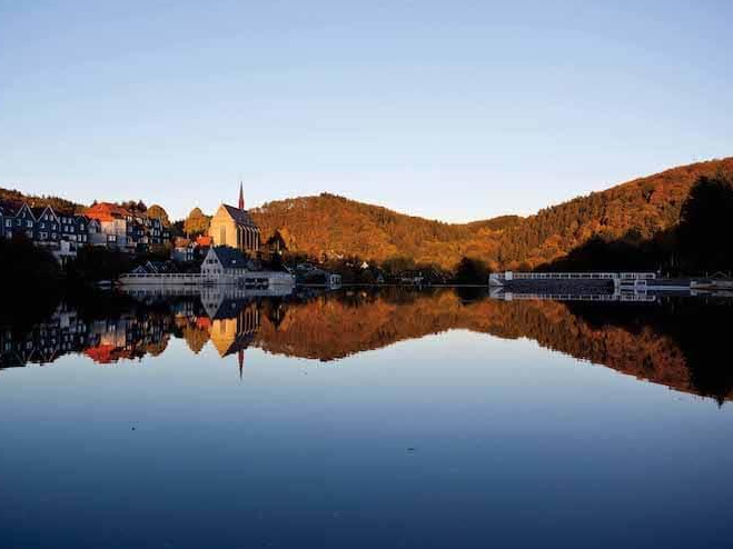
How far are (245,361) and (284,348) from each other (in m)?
3.19

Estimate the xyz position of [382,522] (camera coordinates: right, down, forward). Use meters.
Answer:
(0.16, 2.53, 6.62)

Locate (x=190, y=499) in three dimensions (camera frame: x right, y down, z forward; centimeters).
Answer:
(-195, 250, 720)

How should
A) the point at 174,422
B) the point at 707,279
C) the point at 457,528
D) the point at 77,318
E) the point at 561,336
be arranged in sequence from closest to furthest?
the point at 457,528
the point at 174,422
the point at 561,336
the point at 77,318
the point at 707,279

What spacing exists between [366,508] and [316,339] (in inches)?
706

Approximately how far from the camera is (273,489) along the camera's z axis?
7.53m

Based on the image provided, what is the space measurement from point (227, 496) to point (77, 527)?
1.57 meters

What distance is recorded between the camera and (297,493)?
739 centimetres

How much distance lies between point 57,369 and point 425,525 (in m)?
13.2

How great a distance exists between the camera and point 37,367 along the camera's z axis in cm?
1692

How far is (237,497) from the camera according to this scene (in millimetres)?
7274

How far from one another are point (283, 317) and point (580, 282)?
158 ft

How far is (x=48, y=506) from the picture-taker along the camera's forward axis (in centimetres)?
699

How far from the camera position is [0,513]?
6.77 meters

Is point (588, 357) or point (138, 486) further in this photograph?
point (588, 357)

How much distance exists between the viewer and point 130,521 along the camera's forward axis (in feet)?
21.6

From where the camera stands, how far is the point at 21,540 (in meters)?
6.12

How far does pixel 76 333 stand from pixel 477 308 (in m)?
27.4

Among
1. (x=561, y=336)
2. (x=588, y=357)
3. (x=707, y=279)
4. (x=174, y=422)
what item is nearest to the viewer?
(x=174, y=422)

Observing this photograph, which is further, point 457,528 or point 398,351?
point 398,351

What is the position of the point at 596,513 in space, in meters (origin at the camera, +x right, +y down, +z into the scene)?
(2.44, 2.54, 6.91)

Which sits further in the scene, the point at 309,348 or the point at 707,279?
the point at 707,279

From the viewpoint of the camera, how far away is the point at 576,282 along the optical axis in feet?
247
